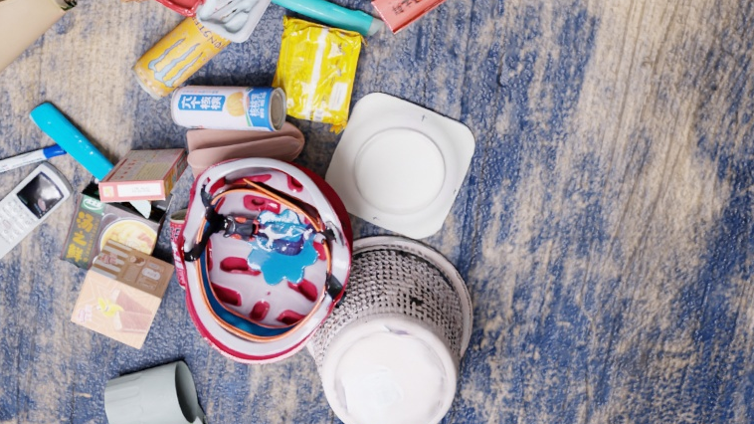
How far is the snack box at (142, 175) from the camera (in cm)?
111.6
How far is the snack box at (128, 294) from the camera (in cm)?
114.1
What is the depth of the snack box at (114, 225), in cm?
119.8
